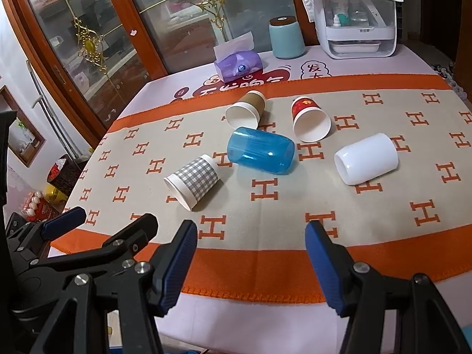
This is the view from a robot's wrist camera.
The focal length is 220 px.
From the viewpoint of someone standing in front of the camera but facing away from the lens, on which side, left or right, does the white cup @ (369, 158) sit relative to the brown paper cup @ (247, 110)? right
A tool is carried from the white cup @ (369, 158) straight over to the blue plastic cup @ (259, 150). Does it head left or right in the picture? left
To focus on the brown paper cup @ (247, 110) instead of the white cup @ (369, 158), should a photographer set the lens nearer or farther? farther
